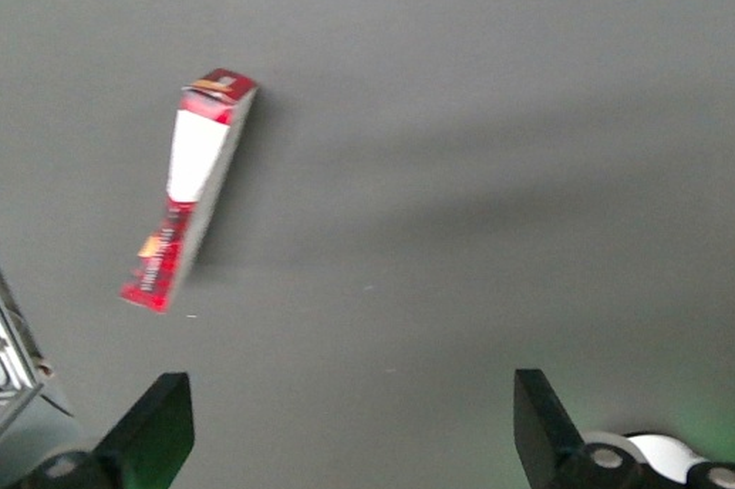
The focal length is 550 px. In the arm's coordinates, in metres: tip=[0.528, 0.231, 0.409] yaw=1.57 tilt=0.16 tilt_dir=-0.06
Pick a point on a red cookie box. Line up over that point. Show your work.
Red cookie box: pixel (191, 192)
Where the gripper would land: (377, 123)
Error right in the picture ≈ -0.156 m
Error up in the picture ≈ -0.038 m
Picture right, in the arm's axes = (cos(yaw), sin(yaw)) = (cos(1.57), sin(1.57)) = (0.001, 1.000)
Picture up, in the arm's axes = (-sin(yaw), cos(yaw)) = (-1.000, 0.001)
Move = error right × picture right + error up × picture up = -0.156 × (0.001, 1.000) + (-0.038) × (-1.000, 0.001) = (0.038, -0.156) m
New position = tip + move = (0.528, 0.231) + (0.038, -0.156) = (0.566, 0.075) m
Length of the move = √(0.038² + (-0.156)²) = 0.161 m
Lined up before moving (within 0.02 m)? 0.161 ≥ 0.02, so no
